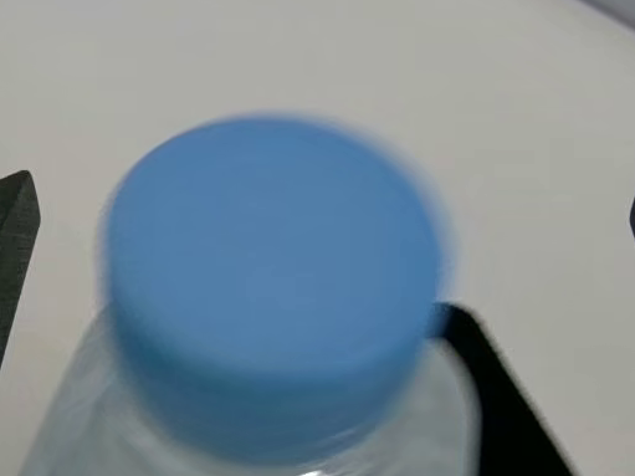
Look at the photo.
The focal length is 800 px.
Let me know the depth of the spot at pixel (553, 0).
Options: 11.7 inches | 18.3 inches | 7.4 inches | 4.7 inches
18.3 inches

Which of these is closer to the viewer: the spot at pixel (597, 419) or the spot at pixel (1, 42)?
Options: the spot at pixel (597, 419) | the spot at pixel (1, 42)
the spot at pixel (597, 419)

the depth at the spot at pixel (168, 454)?
Options: 5.5 inches | 9.9 inches | 32.0 inches | 17.8 inches
9.9 inches

How far is the spot at pixel (477, 279) from me, looking through this camera?
Options: 3.0 inches | 12.5 inches | 6.2 inches
12.5 inches

how far is the spot at pixel (477, 279) from the spot at pixel (1, 42) in real life
Options: 10.2 inches | 14.7 inches | 7.1 inches
10.2 inches

Give the depth of the spot at pixel (61, 357) relative to the camera.
Options: 98.5 inches | 10.7 inches | 47.0 inches | 22.5 inches
10.7 inches

